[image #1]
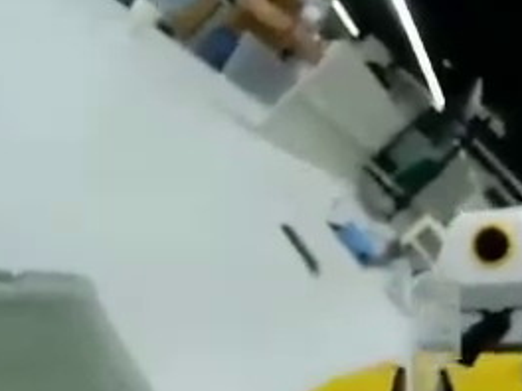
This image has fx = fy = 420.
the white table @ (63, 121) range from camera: 1.6 feet.
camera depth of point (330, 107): 4.4 feet.
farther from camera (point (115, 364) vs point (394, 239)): Point (394, 239).
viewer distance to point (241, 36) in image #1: 5.0 feet.
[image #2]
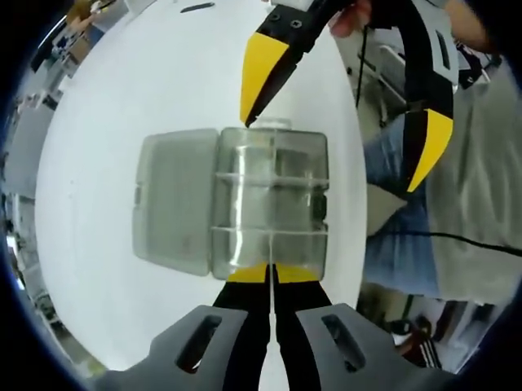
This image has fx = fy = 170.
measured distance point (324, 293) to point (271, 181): 0.5 feet.
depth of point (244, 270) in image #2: 0.3 feet.
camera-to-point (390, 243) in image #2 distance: 1.0 feet.
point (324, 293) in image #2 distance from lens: 0.2 feet.
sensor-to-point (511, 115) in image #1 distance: 15.2 feet.
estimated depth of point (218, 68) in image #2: 0.8 feet.
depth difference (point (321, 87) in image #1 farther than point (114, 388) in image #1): 3.2 feet.
